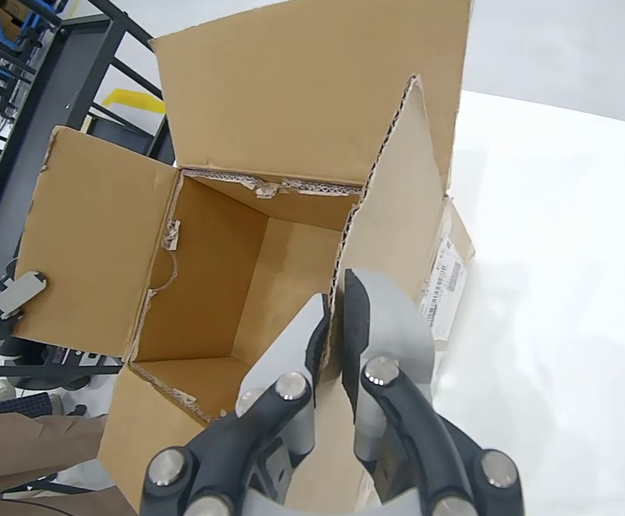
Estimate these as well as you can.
How much distance separates the camera from the surface at [367, 128] (centimeters)? Format: JSON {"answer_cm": 20.0}
From the camera, how far is the surface at [48, 118] (centimeters)? Format: JSON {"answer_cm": 81.8}
I need the actual distance from the surface at [48, 118] to the surface at [367, 128], not the on-screen one. Measure in centimeters. Format: JSON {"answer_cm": 93.0}
Would you say the surface at [611, 110] sits under 42 centimeters away from the camera? Format: JSON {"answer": false}
which is nearer, the surface at [233, 448] or the surface at [489, 162]
Format: JSON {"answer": "surface at [233, 448]"}
Depth reading at the surface at [512, 484] (centimeters)? Format: JSON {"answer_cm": 5.6}
